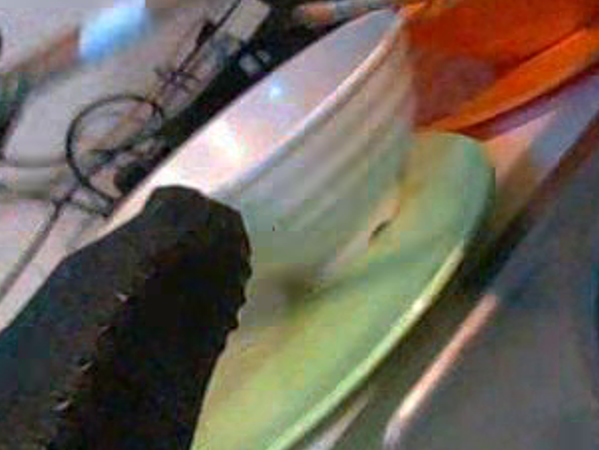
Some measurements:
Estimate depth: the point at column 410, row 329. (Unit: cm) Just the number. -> 25.0
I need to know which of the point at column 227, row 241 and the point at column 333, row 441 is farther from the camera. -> point at column 333, row 441
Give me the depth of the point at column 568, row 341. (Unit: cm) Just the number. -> 19.6
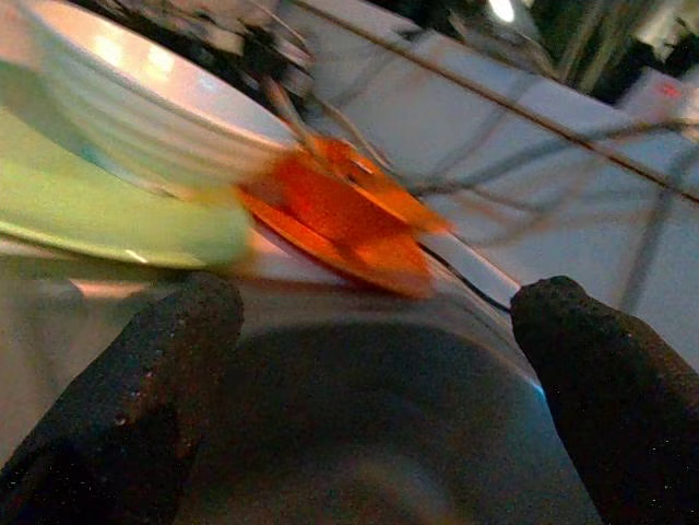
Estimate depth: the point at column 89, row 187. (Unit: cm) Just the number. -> 22.7
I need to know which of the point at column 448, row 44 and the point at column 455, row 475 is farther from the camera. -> point at column 448, row 44
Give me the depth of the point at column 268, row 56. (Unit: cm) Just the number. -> 64.1
